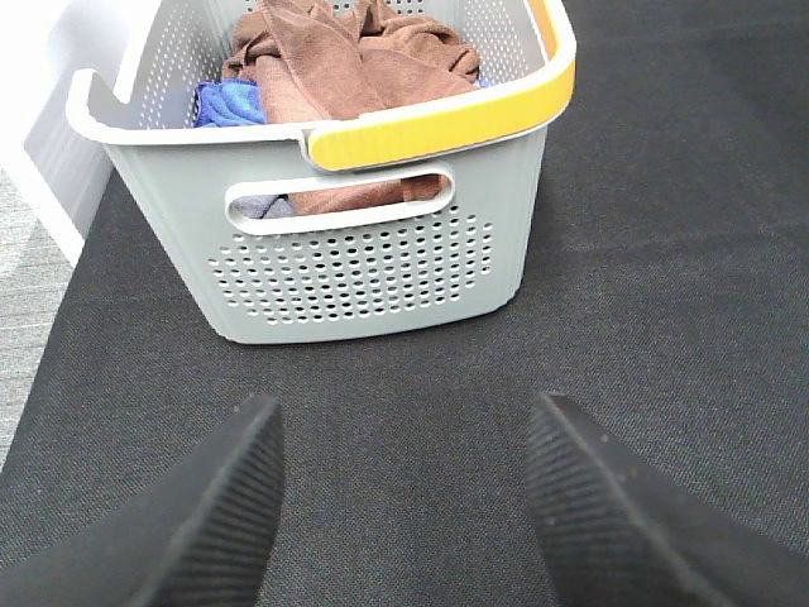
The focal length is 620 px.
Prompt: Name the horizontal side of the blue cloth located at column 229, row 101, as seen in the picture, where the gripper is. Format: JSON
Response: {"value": "right"}

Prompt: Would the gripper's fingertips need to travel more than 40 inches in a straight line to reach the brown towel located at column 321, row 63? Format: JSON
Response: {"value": false}

